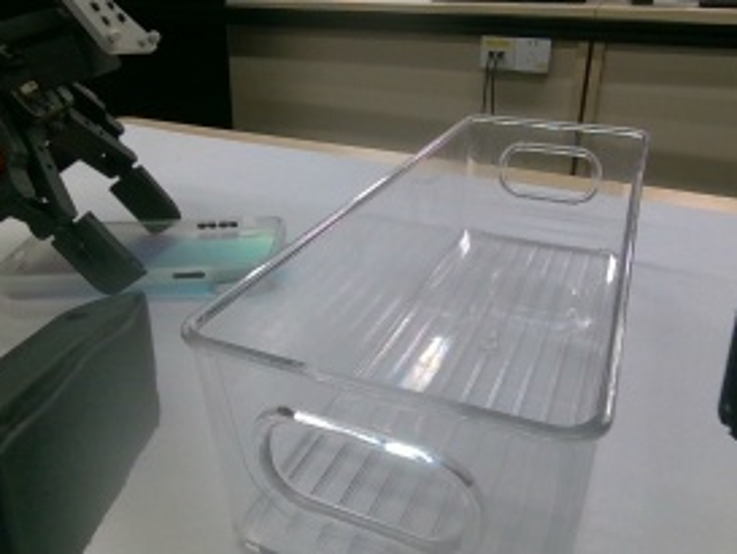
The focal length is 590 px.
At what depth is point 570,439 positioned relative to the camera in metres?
0.105

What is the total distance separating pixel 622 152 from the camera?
0.312 m

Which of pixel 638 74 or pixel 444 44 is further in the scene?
pixel 444 44

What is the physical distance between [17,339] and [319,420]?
0.210 metres

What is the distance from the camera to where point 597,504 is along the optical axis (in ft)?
0.603

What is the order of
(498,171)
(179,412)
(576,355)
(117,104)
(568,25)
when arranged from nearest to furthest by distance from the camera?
1. (179,412)
2. (576,355)
3. (498,171)
4. (117,104)
5. (568,25)

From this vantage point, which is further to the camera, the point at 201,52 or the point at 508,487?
the point at 201,52

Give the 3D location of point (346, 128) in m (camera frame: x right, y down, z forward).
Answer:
(-0.061, -0.431, 1.701)

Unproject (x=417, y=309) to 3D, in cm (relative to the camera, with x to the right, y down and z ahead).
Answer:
(2.4, 1.6, 29.0)

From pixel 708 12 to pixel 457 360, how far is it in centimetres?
122.2

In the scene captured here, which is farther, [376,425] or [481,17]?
[481,17]

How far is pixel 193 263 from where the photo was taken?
321 mm

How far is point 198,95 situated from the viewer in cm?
137.6

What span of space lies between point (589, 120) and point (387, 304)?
135.6cm

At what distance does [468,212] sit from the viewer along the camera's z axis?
0.361 metres

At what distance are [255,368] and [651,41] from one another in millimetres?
1413

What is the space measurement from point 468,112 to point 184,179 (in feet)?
3.914

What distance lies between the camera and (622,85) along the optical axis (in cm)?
137.6

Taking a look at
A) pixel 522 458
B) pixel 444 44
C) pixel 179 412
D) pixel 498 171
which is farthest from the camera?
pixel 444 44

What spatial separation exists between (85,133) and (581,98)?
1340 mm

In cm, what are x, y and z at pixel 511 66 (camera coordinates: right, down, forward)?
(35.4, -52.0, 143.0)

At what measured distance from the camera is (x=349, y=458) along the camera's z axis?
204 mm

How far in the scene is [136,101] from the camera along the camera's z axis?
1235 mm
